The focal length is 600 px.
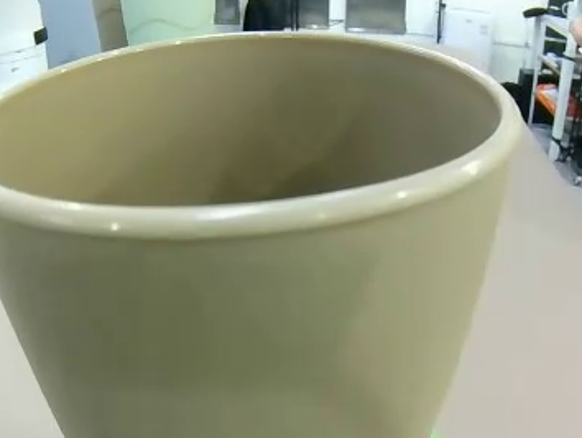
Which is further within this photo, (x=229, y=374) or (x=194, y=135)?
(x=194, y=135)

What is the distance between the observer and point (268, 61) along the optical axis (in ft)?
0.375

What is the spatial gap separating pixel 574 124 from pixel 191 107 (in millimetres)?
3303

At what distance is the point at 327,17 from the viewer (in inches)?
164.80

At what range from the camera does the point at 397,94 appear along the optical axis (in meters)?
0.105

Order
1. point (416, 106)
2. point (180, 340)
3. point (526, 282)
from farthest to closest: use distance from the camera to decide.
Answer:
point (526, 282) → point (416, 106) → point (180, 340)

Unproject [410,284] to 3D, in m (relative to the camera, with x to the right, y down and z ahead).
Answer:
(0.013, 0.007, 0.062)

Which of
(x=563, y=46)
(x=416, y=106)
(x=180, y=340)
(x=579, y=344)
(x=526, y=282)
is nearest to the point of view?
(x=180, y=340)

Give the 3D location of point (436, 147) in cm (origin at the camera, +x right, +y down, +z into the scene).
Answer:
(2.5, -1.3, 10.0)

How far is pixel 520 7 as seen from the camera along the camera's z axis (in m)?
3.963

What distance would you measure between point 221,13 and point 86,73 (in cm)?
450.3

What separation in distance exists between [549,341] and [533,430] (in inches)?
2.75

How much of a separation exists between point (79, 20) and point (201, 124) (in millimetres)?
4412

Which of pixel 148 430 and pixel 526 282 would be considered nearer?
pixel 148 430

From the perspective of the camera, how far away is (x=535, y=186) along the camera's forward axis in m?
0.467

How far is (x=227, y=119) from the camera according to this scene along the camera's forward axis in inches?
4.66

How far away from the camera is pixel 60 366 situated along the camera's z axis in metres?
0.068

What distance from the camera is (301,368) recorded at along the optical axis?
0.206 ft

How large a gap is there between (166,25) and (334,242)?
1.522ft

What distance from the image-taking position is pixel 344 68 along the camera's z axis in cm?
11.0

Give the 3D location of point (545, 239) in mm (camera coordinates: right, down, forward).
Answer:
(177, 11, 390)

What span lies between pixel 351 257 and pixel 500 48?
4.529 meters

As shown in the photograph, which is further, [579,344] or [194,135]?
[579,344]
